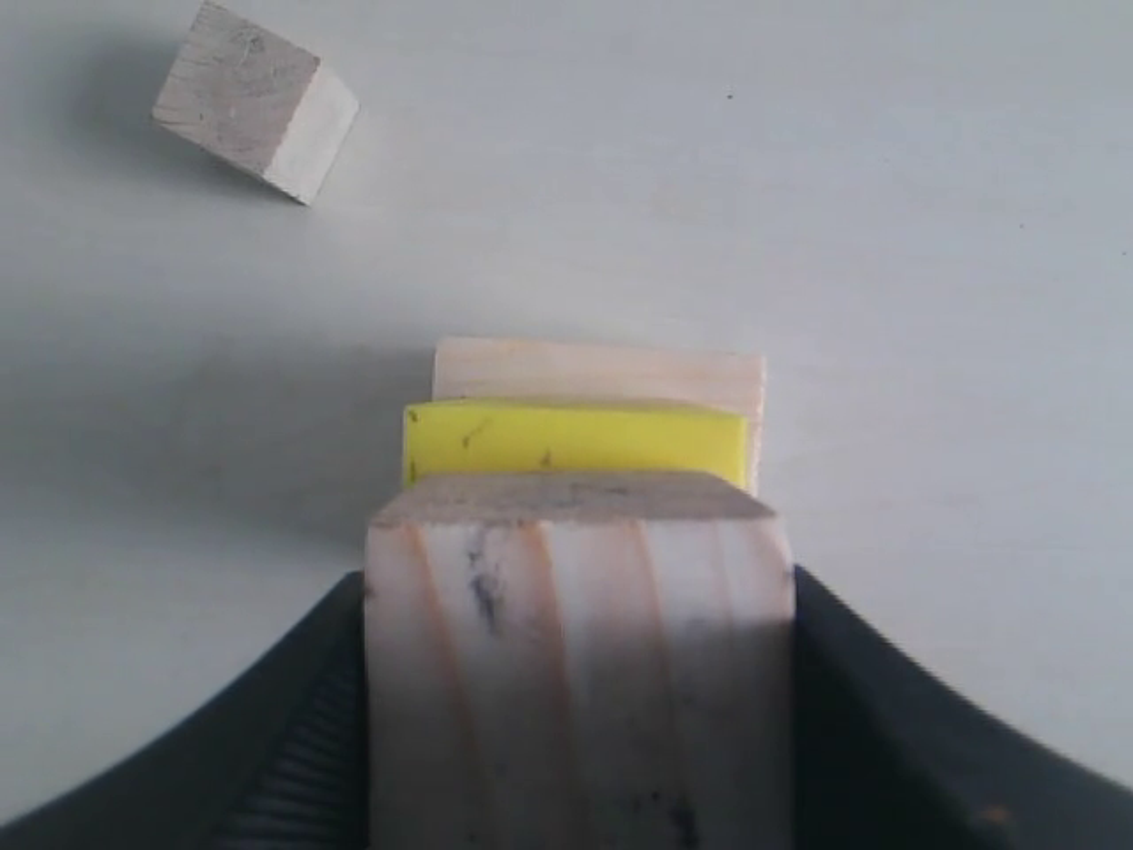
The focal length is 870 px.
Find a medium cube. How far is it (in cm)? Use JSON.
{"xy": [579, 673], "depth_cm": 9.8}
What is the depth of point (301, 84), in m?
0.25
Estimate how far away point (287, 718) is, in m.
0.08
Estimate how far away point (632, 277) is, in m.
0.29
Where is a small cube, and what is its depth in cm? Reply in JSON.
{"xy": [257, 100], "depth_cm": 24.7}
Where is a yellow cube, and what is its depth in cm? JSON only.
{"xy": [570, 445], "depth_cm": 15.1}
